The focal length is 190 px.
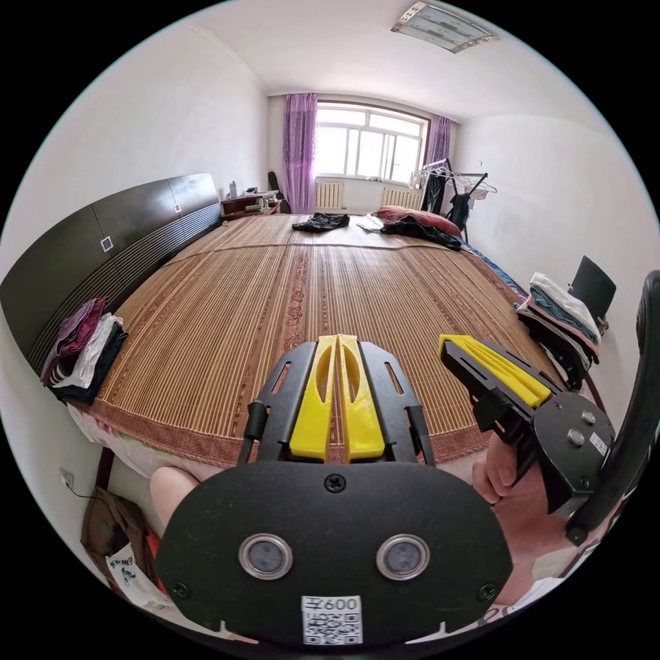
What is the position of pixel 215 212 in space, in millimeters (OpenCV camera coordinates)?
(-2045, -2126, 2590)

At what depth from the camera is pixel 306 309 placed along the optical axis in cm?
98.8

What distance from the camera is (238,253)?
1.516m

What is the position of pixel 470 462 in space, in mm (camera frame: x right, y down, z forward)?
(457, 422, 464)

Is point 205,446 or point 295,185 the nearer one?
point 205,446

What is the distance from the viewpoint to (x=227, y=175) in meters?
2.822

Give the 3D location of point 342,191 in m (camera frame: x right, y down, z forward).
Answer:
(0.321, -5.082, 5.742)

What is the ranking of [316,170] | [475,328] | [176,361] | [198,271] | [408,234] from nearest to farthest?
[176,361], [475,328], [198,271], [408,234], [316,170]

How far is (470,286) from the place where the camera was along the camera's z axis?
1225 mm

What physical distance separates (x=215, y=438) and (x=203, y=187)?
350.8 cm

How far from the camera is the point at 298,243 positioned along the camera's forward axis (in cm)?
166.4

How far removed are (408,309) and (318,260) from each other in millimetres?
771

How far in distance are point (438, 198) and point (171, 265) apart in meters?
5.591

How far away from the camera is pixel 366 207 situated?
239.07 inches

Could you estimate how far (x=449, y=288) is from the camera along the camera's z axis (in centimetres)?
117.1

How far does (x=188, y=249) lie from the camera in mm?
1816

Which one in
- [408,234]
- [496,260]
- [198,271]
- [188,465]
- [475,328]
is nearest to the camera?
[188,465]

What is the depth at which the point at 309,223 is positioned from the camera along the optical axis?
79.47 inches

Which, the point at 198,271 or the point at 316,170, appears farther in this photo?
the point at 316,170

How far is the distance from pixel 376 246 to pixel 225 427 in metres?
1.795

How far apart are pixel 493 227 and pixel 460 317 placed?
5.482m

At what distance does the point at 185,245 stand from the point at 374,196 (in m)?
6.373

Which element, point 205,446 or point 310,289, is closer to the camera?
point 205,446
